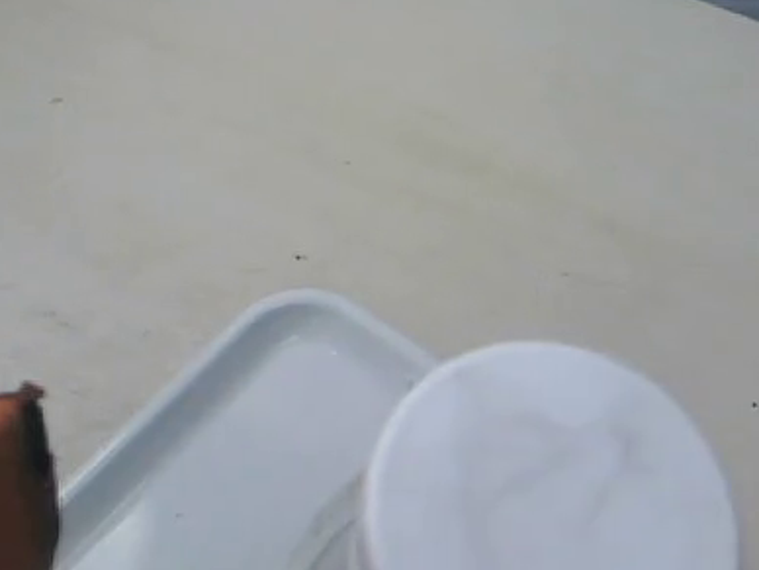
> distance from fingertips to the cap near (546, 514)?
Roughly 1.1 in.
